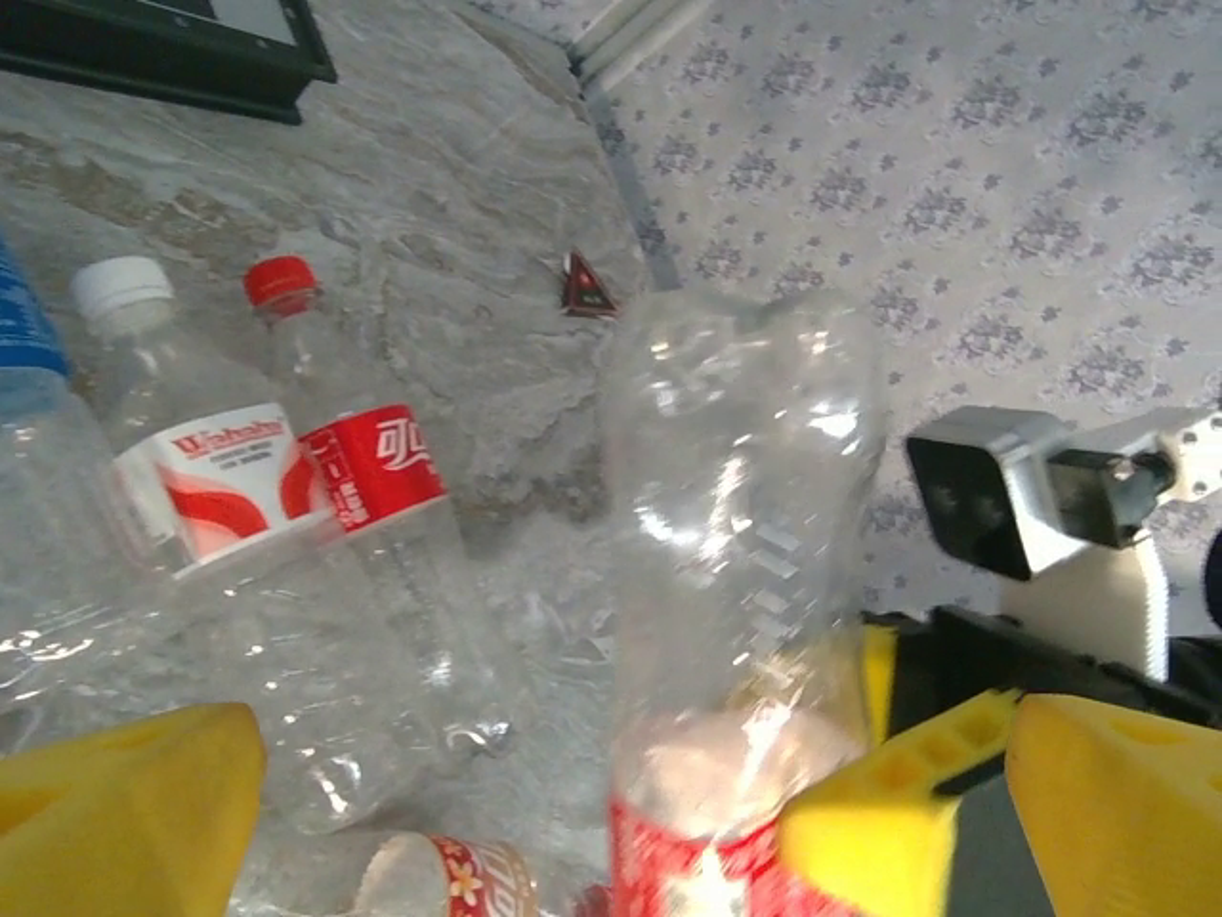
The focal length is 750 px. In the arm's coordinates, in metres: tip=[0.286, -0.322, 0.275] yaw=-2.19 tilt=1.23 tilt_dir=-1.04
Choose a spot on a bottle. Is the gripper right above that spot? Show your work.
Bottle: pixel (346, 405)
Where the gripper would land: (18, 865)
Gap right in the image ≈ 0.043 m
Gap up in the image ≈ 0.181 m
Image right, in the arm's axes = (cos(yaw), sin(yaw)) = (cos(-2.19), sin(-2.19)) = (-0.580, -0.814)
Image up, in the arm's axes = (-sin(yaw), cos(yaw)) = (0.814, -0.580)
Move = gap right · image right + gap up · image up = 0.043 · (-0.580, -0.814) + 0.181 · (0.814, -0.580) = (0.122, -0.140) m
Goal = tip + move = (0.286, -0.322) + (0.122, -0.140) = (0.408, -0.462) m
Length of the move = √(0.122² + (-0.140)²) = 0.186 m
Lined up (within 0.02 m)? 0.186 ≥ 0.02, so no
